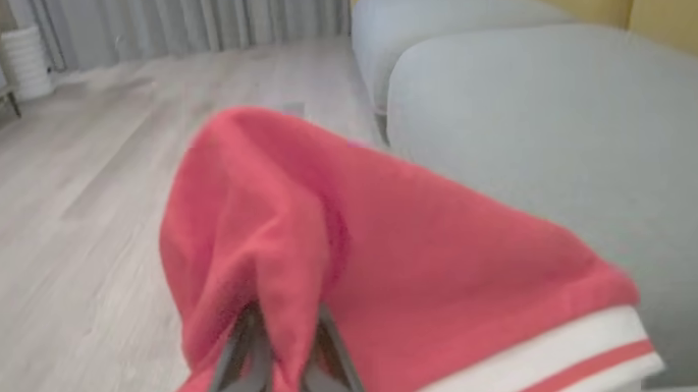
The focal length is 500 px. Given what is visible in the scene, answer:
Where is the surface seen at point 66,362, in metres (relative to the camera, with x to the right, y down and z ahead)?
(-0.547, 0.320, 0.869)

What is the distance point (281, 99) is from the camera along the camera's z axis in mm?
2244

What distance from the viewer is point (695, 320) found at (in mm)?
442

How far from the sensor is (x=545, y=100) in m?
0.844

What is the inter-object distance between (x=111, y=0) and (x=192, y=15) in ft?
1.703

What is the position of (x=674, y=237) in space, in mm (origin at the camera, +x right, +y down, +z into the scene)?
(305, 41, 505)

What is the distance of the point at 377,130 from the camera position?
5.995 ft

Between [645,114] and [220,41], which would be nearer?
[645,114]

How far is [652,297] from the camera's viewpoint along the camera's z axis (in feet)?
1.487

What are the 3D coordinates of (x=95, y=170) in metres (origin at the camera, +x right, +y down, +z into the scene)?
(-0.906, -0.098, 1.715)

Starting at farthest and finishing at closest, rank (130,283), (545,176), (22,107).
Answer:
(22,107) > (130,283) > (545,176)

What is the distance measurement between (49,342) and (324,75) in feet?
6.242

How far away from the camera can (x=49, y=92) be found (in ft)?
9.000

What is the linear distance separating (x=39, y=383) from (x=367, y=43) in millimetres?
1465

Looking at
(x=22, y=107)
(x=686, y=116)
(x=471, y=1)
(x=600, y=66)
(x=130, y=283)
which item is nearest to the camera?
(x=686, y=116)

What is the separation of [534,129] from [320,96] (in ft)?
5.247

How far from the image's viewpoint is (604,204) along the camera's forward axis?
0.564m

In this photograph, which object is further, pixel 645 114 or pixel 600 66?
pixel 600 66

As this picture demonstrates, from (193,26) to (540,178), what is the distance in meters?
3.164

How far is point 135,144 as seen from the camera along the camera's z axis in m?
1.912

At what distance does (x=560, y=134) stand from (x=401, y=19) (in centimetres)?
105.3

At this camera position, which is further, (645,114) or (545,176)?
(645,114)

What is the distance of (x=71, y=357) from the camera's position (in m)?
0.883
